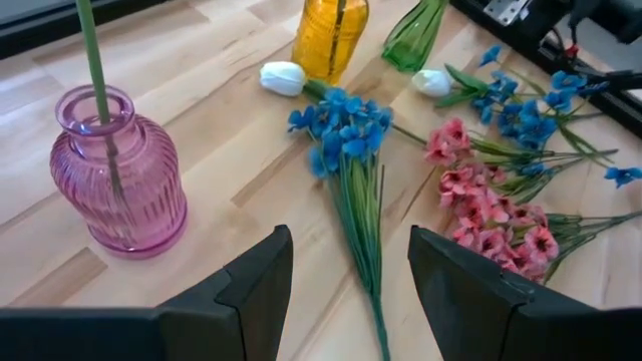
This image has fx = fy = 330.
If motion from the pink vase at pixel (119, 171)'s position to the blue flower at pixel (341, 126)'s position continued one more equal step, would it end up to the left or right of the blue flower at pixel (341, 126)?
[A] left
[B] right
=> B
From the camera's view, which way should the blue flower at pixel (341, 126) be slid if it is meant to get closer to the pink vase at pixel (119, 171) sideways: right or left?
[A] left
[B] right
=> A
